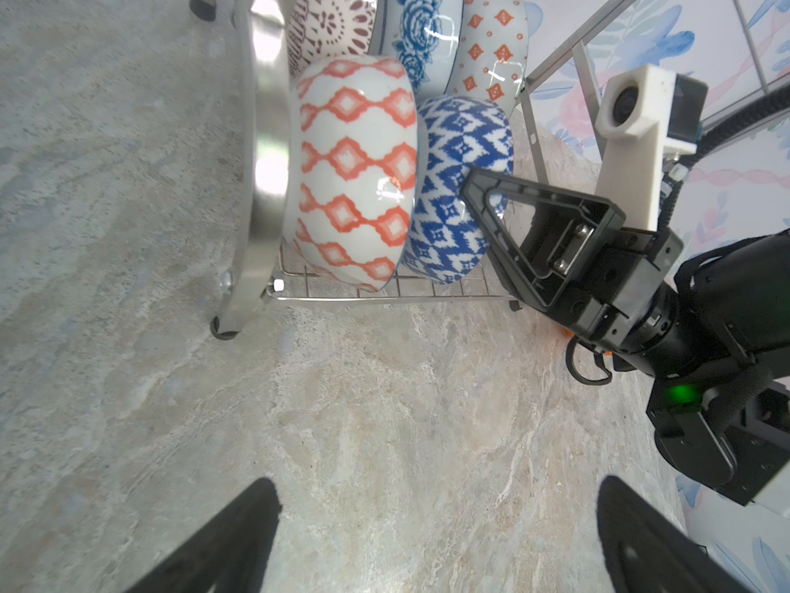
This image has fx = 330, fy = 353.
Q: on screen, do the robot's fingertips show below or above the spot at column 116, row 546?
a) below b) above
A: b
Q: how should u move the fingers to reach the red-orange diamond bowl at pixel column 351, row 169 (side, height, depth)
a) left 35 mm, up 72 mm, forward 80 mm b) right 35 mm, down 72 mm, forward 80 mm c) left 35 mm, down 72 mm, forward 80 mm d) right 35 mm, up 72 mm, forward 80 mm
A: a
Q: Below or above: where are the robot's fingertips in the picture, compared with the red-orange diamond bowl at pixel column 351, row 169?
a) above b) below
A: b
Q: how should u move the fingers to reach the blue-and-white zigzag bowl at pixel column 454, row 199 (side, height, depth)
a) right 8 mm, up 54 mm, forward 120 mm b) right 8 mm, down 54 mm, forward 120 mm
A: a
